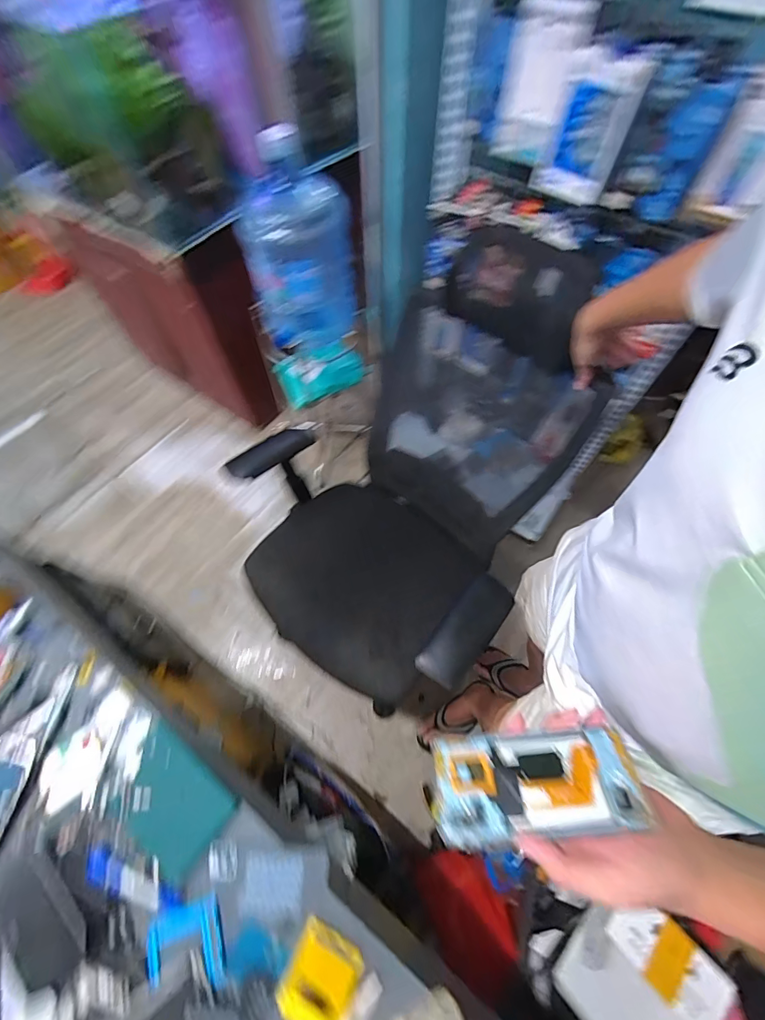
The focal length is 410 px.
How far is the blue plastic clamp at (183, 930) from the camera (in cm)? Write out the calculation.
Edges: (213, 892), (213, 987)
True size: about 11.2 cm
Size in pixels = 987 - 892 = 95 px
Depth = focal length * true size / size in pixels = 410 * 11.2 / 95 = 48.3 cm
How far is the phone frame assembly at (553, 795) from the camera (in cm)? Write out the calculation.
Edges: (430, 806), (638, 780)
True size: about 17.2 cm
Size in pixels = sqrt((638 - 430)^2 + (806 - 780)^2) = 210 px
Depth = focal length * true size / size in pixels = 410 * 17.2 / 210 = 33.6 cm
